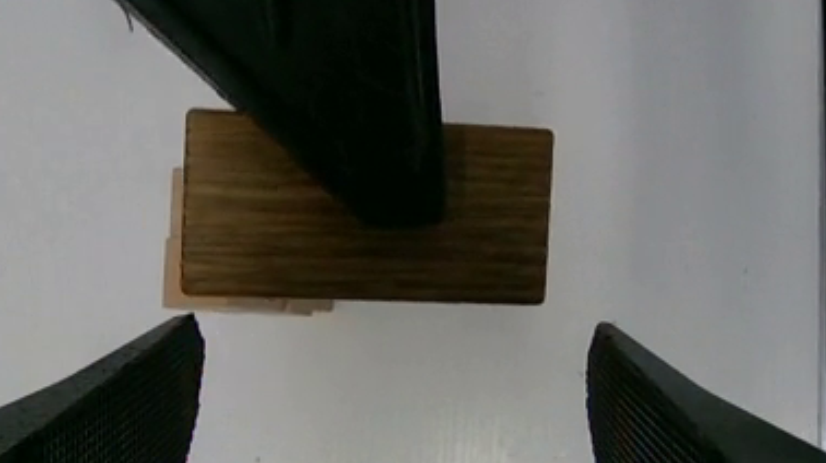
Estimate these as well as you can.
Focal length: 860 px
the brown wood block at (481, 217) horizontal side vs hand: right
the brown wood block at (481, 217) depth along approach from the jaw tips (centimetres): 0.9
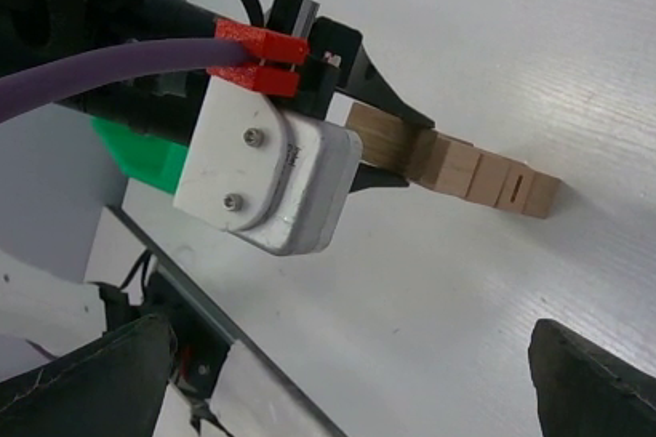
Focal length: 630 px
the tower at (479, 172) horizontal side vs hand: right
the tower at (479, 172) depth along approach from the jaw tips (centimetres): 19.0
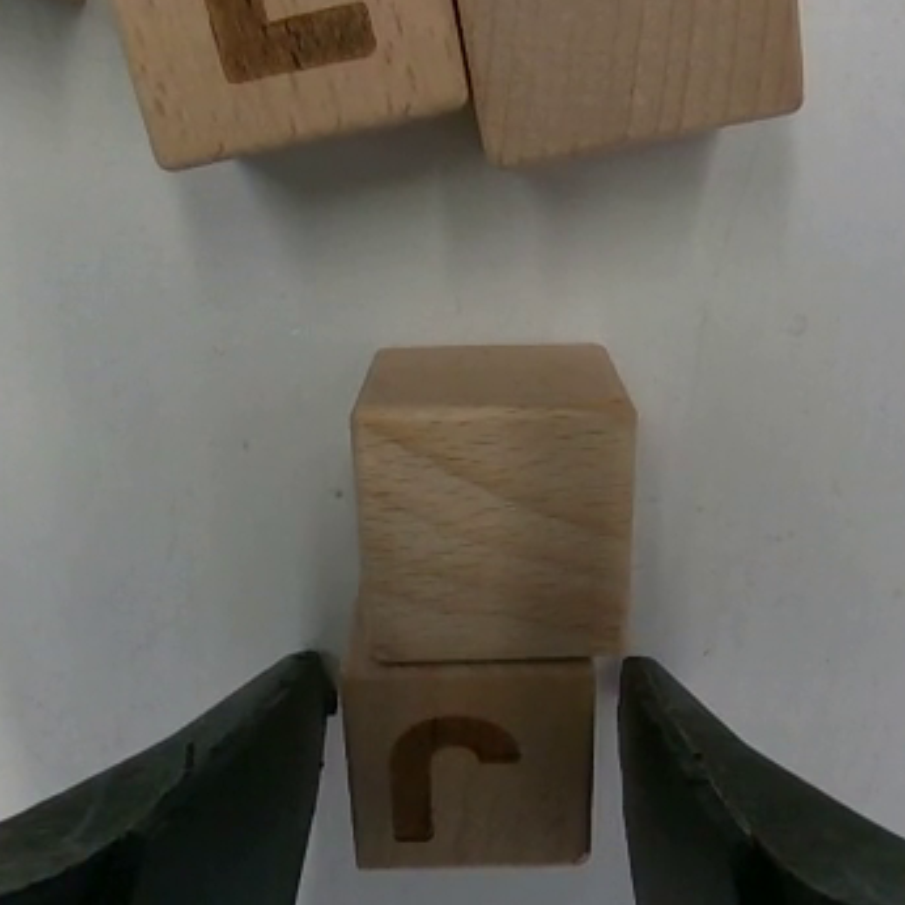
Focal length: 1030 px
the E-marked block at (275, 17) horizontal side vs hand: left
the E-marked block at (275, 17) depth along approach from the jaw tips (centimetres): 1.1
